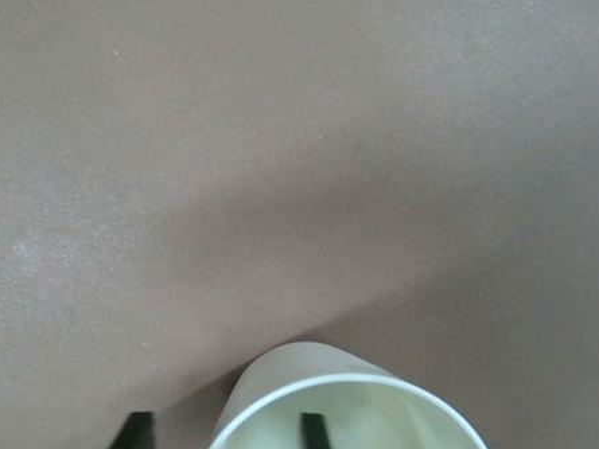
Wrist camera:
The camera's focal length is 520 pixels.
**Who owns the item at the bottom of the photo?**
The photo doesn't show who owns it, so I can't tell.

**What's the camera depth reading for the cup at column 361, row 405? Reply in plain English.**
199 millimeters, roughly.

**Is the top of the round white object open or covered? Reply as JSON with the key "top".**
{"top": "open"}

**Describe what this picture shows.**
A pale cup sits at the bottom edge of a plain brownish-grey surface, with soft shadows across it and two blurry dark shapes, probably gripper tips, at the lower edge.

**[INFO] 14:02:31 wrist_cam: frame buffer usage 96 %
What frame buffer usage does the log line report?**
96 %

